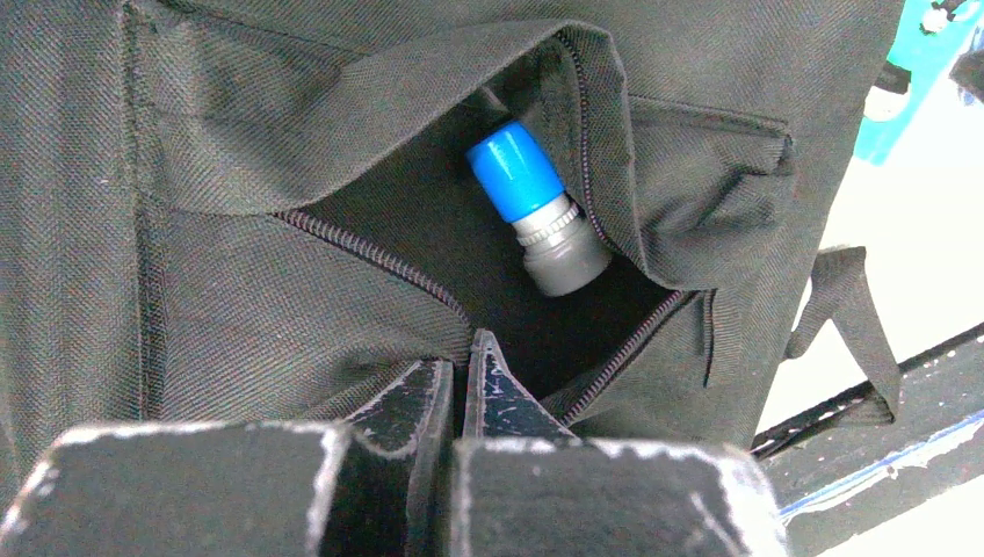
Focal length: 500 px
Is the bag strap at (841, 302) found on the right side of the jaws from the camera's view?
=> Yes
How far past the fingertips, in the pointing direction, is the blue cap (centimetres)?
=> 6.3 cm
How far forward is the bag strap at (841, 302), measured from the fingertips along where the gripper points (centimetres)?
=> 8.2 cm
How far does the blue cap sit to either side of the jaws (centimetres)?
=> 1.3 cm right
